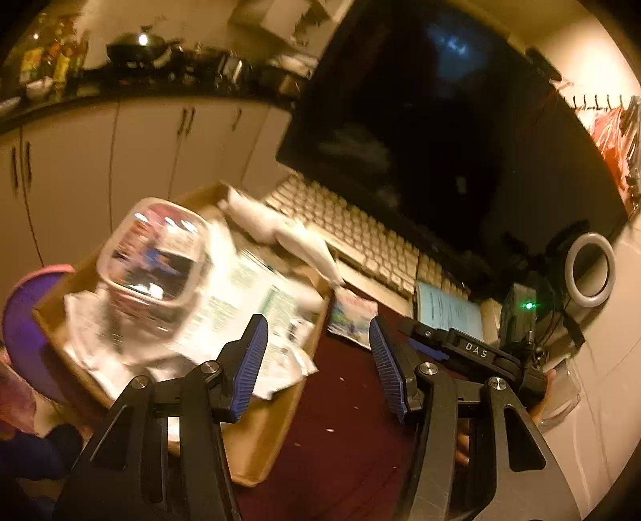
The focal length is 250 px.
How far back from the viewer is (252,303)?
0.598ft

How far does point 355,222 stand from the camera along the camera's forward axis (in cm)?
42.6

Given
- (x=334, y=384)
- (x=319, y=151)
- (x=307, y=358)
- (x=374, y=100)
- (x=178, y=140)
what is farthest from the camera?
(x=178, y=140)

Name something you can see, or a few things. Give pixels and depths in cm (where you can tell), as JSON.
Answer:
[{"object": "cardboard box", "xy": [277, 433], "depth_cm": 14.4}, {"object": "clear plastic tub", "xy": [154, 253]}]

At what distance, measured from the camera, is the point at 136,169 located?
755 millimetres

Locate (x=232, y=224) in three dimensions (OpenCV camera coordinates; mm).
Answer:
(-106, -51, 295)

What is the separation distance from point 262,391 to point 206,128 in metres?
1.259

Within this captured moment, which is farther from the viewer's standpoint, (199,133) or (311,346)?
(199,133)

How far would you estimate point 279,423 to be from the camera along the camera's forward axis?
0.150 metres

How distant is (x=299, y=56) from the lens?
4.995 ft

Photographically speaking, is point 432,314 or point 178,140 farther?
point 178,140

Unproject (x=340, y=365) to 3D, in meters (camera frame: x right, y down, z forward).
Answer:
(0.024, 0.108, 0.249)

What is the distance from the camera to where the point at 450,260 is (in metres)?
0.453

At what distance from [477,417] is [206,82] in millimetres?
1476

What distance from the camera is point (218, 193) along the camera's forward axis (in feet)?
1.050

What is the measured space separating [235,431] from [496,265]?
0.532 m

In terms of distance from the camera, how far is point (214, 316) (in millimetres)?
154

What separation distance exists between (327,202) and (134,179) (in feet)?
2.914
